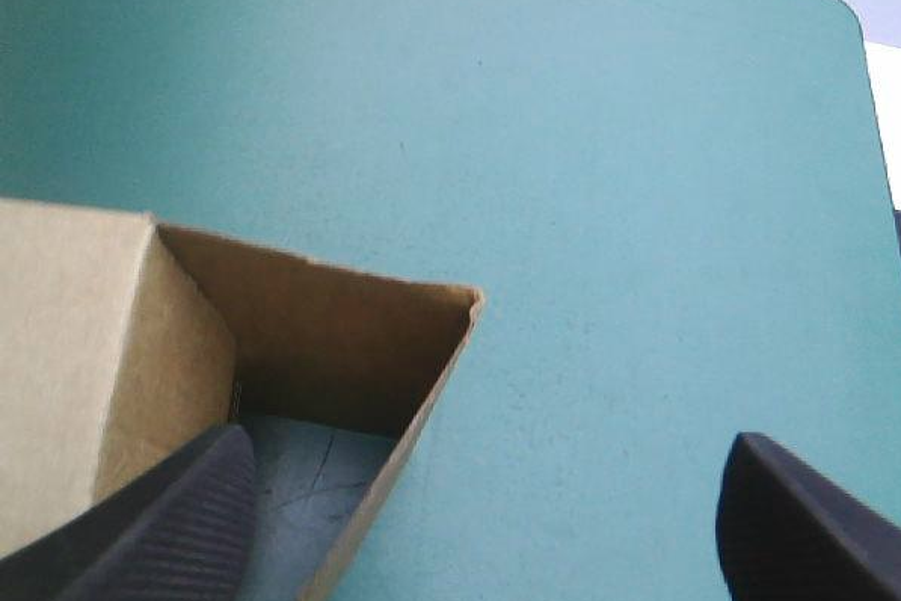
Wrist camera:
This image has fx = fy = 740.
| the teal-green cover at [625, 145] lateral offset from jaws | right by 9.7 cm |
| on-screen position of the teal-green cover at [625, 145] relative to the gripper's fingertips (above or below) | above |
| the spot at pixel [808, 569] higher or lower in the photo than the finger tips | lower |
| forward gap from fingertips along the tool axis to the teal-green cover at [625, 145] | 41.3 cm |
